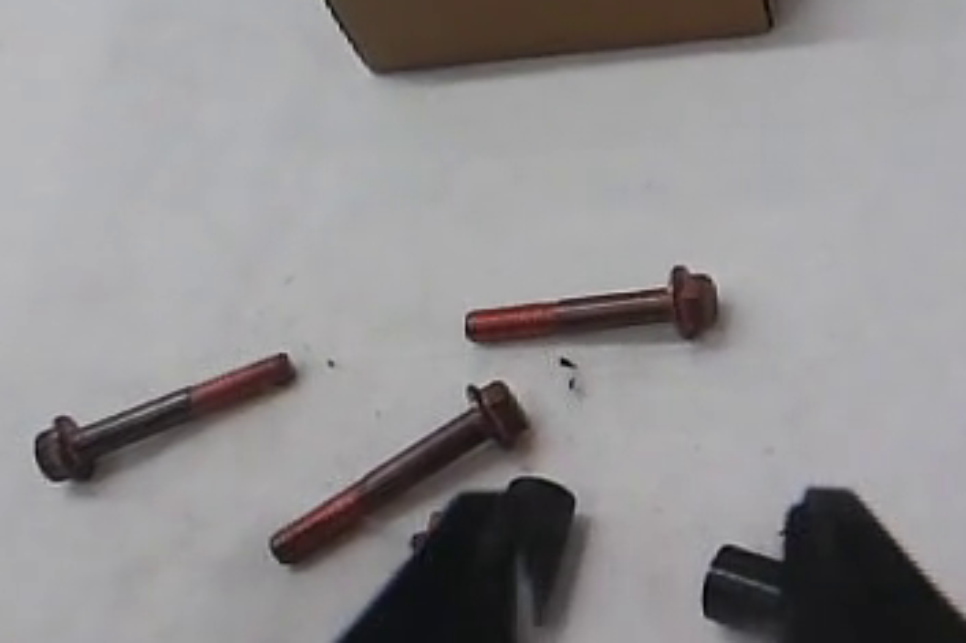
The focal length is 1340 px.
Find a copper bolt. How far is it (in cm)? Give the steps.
Position in the image: (688, 299)
Endpoints: (501, 307), (717, 301)
Span in pixels = √((717 - 501)² + (307 - 301)²) = 216 px
Actual span ≈ 6.3 cm
Distance from the camera = focal length · actual span / span in pixels = 1340 · 6.3 / 216 = 39.1 cm
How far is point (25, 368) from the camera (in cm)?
42.3
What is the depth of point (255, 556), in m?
0.355
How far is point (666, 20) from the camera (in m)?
0.433
